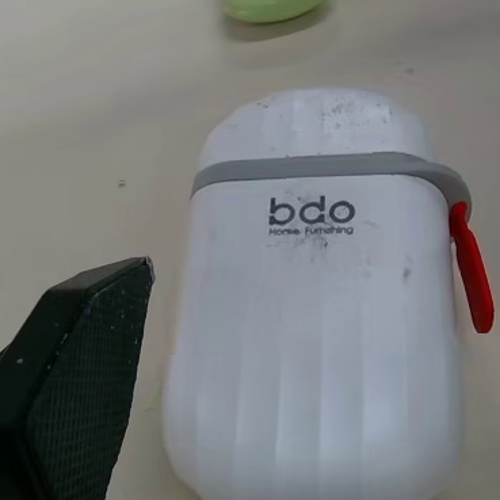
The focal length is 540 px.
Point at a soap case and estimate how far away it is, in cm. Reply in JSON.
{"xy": [319, 342], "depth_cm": 11.6}
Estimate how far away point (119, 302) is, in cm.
9.1
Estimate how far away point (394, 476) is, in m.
0.105
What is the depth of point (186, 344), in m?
0.124
